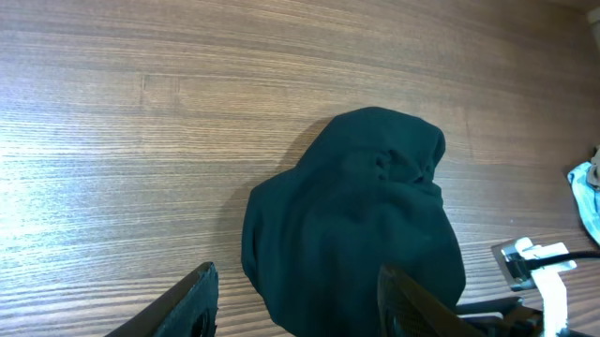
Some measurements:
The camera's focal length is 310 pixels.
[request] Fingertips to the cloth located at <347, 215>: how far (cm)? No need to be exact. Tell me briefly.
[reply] I estimate 25 cm.
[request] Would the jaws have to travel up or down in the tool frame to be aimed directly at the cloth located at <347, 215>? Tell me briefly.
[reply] It's down in the gripper's frame.
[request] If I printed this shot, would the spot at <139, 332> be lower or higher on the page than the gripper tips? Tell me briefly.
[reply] The spot at <139, 332> is lower in the shot.
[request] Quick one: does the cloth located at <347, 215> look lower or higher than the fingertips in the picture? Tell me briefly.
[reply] The cloth located at <347, 215> is higher in the picture.
